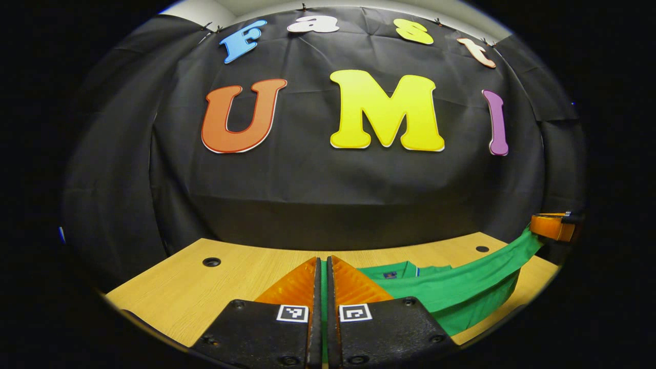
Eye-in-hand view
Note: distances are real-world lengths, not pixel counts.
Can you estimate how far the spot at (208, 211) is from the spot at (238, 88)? approximately 49.7 cm
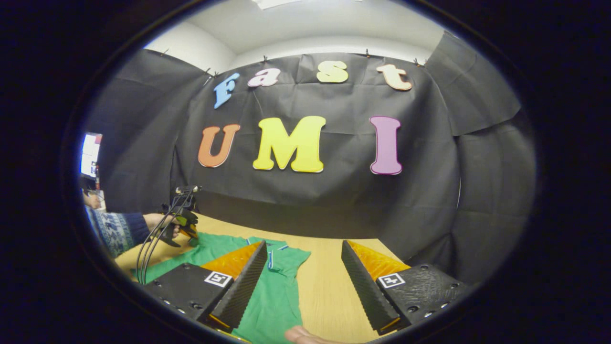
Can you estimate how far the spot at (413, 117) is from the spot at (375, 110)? approximately 21.1 cm
